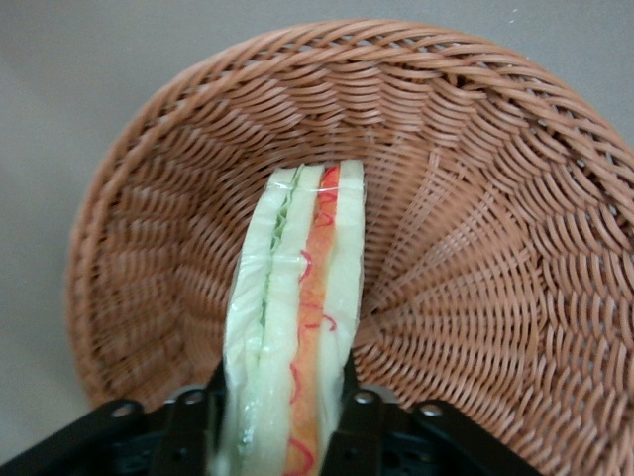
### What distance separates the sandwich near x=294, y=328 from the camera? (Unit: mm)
It's 138 millimetres away.

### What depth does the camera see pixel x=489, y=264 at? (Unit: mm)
Pixel x=489, y=264 sits about 208 millimetres away.

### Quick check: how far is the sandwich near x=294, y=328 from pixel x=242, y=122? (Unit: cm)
11.0 centimetres or so.

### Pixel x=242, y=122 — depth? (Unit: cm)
Roughly 19.2 centimetres.

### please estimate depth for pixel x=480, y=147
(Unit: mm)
It's about 187 millimetres away.

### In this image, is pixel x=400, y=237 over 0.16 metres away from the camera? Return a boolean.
True

